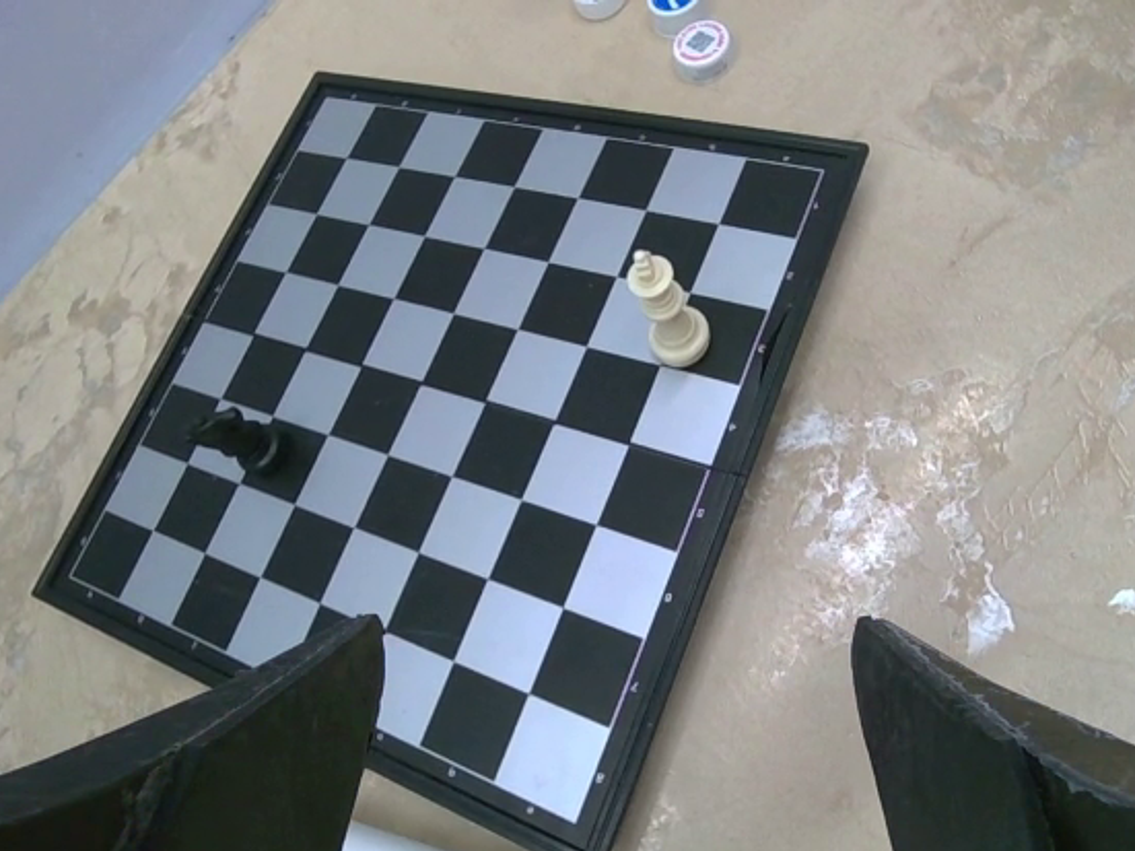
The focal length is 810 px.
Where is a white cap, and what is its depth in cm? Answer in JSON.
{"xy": [703, 46], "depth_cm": 39.5}
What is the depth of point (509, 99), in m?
0.404
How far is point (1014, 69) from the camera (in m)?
0.359
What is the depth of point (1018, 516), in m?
0.302
